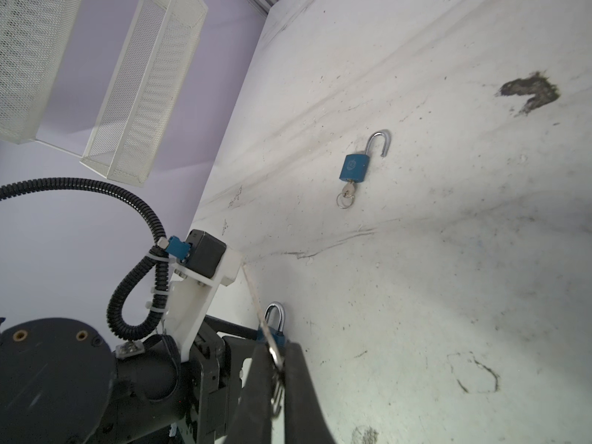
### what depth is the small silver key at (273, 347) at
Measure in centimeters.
9.2 centimeters.

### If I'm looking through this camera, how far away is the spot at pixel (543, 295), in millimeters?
144 millimeters.

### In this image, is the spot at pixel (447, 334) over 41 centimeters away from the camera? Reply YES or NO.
NO.

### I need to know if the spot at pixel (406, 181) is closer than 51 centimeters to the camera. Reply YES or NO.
YES.

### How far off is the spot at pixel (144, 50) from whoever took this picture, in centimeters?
45.1 centimeters.

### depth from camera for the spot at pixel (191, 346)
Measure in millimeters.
192 millimeters.

